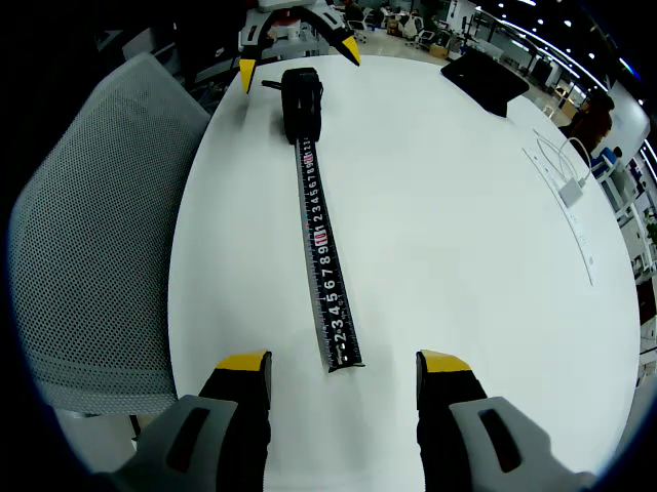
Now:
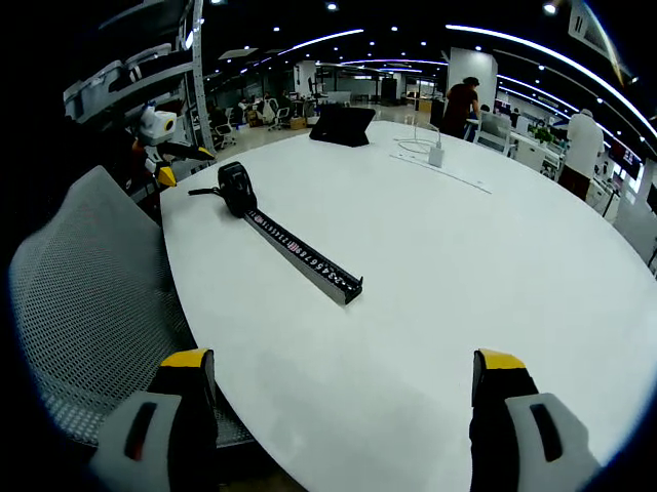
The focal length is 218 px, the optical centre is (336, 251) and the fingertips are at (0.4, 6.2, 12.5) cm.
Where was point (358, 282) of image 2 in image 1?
[360, 360]
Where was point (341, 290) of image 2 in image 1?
[332, 356]
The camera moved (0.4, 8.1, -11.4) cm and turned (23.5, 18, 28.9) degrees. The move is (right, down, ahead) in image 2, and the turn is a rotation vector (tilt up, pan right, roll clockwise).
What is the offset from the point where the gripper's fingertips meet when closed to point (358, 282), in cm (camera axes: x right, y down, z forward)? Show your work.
In image 1: (360, 360)
Lens distortion: small
Corrected for the turn = (360, 360) rotated by (-23.5, -18, -28.9) degrees = (383, 481)
Disparity in y = 481 − 282 = 199 px
Pixels from centre = 481 − 251 = 230 px
Depth = (focal length × move down − pixels from centre × move ahead) ÷ disparity = (218 × 8.1 − 230 × (-11.4)) ÷ 199 = (1765.8 − (-2622)) ÷ 199 = 4387.8 ÷ 199 = 22.0 cm
Right of the camera = (x − centre x) × depth ÷ focal length = (358 − 336) × 22.0 ÷ 218 = 2.2 cm
Down from the camera = (y − centre y) × depth ÷ focal length = (282 − 251) × 22.0 ÷ 218 = 3.1 cm
Offset = (right, down, depth) − fingertips = (2.2, 3.1, 22.0) − (0.4, 6.2, 12.5) = (1.8, -3.1, 9.5) cm
Between the fingers? no
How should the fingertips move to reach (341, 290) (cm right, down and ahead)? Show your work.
In image 1: (332, 356)
Lens distortion: small
Corrected for the turn = (332, 356) rotated by (-23.5, -18, -28.9) degrees = (351, 506)
Disparity in y = 506 − 290 = 216 px
Pixels from centre = 506 − 251 = 255 px
Depth = (focal length × move down − pixels from centre × move ahead) ÷ disparity = (218 × 8.1 − 255 × (-11.4)) ÷ 216 = (1765.8 − (-2907)) ÷ 216 = 4672.8 ÷ 216 = 21.6 cm
Right of the camera = (x − centre x) × depth ÷ focal length = (341 − 336) × 21.6 ÷ 218 = 0.5 cm
Down from the camera = (y − centre y) × depth ÷ focal length = (290 − 251) × 21.6 ÷ 218 = 3.9 cm
Offset = (right, down, depth) − fingertips = (0.5, 3.9, 21.6) − (0.4, 6.2, 12.5) = (0.1, -2.3, 9.1) cm
Between the fingers? no
